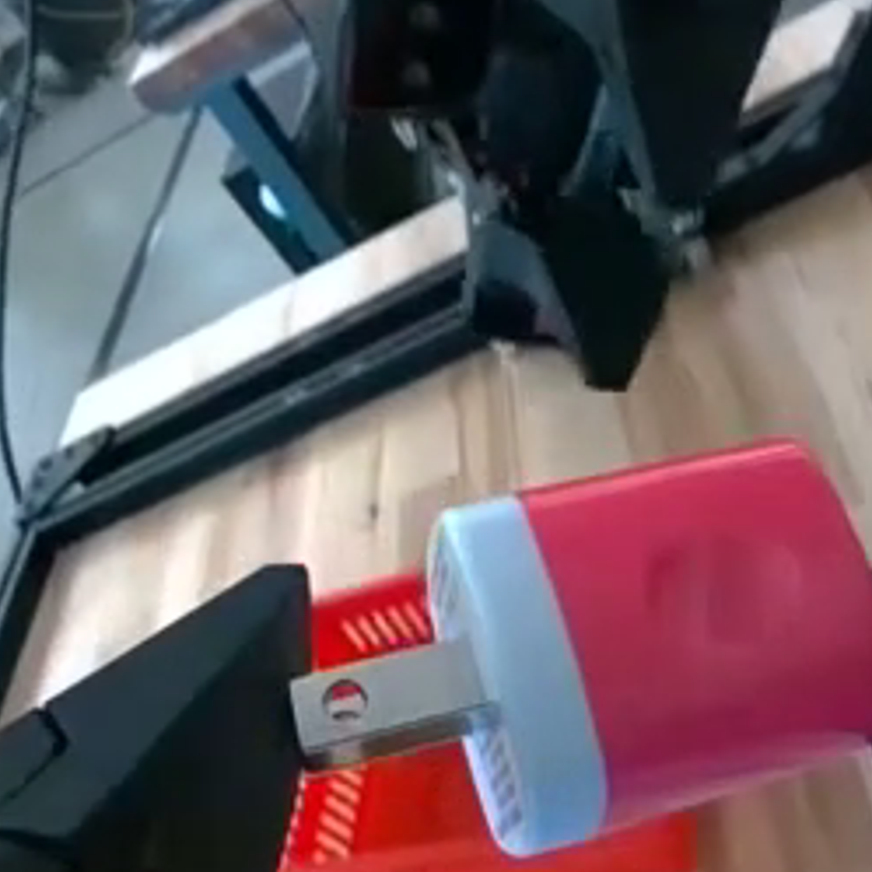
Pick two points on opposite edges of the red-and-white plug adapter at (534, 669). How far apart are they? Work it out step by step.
Physical size ≈ 4.9 cm
Edge pixels: (307, 745), (865, 559)
Apparent size = √((865 − 307)² + (745 − 559)²) = 588 px
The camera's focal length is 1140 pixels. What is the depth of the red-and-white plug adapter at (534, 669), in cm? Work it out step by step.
Distance from the camera = focal length × physical size ÷ apparent size = 1140 × 4.9 ÷ 588 = 9.5 cm
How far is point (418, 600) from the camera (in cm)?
40.9
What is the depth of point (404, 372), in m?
0.613
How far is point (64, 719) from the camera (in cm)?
7.4
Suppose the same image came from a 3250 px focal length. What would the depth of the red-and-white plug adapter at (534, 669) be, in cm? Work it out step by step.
Distance from the camera = focal length × physical size ÷ apparent size = 3250 × 4.9 ÷ 588 = 27.1 cm
